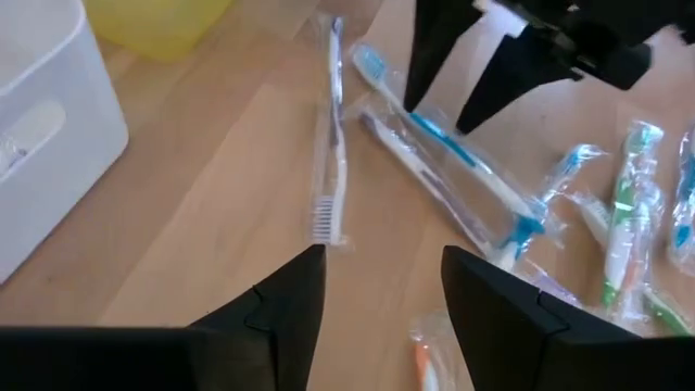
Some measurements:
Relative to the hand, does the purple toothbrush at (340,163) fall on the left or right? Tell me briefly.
Left, judging by the image.
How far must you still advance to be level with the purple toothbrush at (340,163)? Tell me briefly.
Roughly 12.6 centimeters ahead of the tips.
